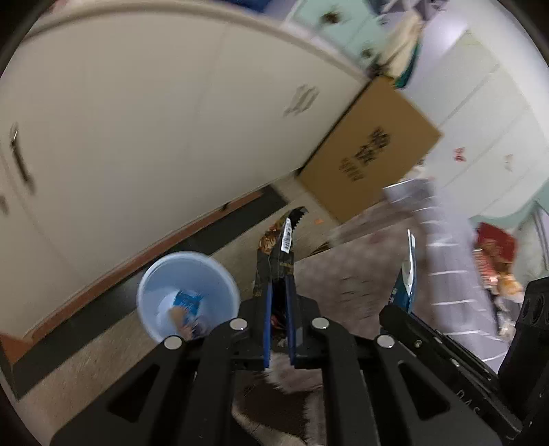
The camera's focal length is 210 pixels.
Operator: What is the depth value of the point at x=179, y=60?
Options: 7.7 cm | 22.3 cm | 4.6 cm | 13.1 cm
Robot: 22.3 cm
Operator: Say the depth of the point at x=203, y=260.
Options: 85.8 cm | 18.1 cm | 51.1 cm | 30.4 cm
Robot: 51.1 cm
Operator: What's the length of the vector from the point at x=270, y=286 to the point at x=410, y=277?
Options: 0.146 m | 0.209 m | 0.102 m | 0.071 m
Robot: 0.102 m
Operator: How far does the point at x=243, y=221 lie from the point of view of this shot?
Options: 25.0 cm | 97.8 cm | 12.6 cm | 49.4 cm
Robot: 97.8 cm
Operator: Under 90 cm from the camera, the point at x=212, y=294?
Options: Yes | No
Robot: Yes
